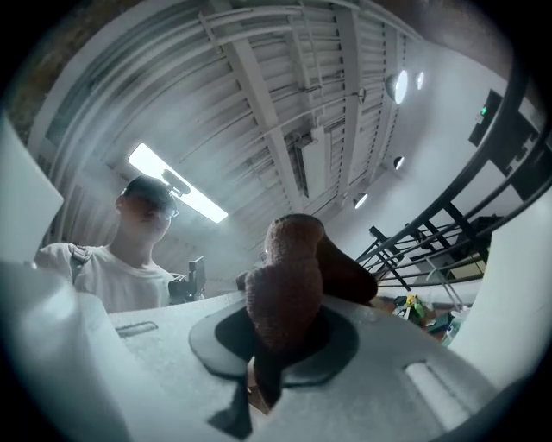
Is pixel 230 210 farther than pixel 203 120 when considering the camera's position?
Yes

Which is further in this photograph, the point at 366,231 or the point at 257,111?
the point at 366,231

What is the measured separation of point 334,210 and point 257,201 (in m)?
3.485

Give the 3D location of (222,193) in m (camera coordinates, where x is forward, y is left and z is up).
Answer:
(1.993, 0.892, 0.463)

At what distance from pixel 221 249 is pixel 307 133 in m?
2.676

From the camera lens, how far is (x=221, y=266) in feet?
11.664

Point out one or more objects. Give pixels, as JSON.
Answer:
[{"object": "cloth", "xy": [289, 290]}]

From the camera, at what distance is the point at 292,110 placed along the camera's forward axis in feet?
5.209

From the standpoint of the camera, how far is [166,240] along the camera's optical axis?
1.904 meters

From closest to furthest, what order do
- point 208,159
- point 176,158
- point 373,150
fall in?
point 176,158
point 208,159
point 373,150

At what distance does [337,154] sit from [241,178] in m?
2.490

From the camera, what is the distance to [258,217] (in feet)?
9.754

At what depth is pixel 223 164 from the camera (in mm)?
1672

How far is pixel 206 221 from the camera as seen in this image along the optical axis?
2188 millimetres

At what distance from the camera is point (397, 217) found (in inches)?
152.91

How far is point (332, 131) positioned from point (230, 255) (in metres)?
3.390

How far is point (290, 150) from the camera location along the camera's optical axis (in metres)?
2.111

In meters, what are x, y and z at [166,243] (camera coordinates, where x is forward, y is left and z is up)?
(1.939, 2.019, -0.372)
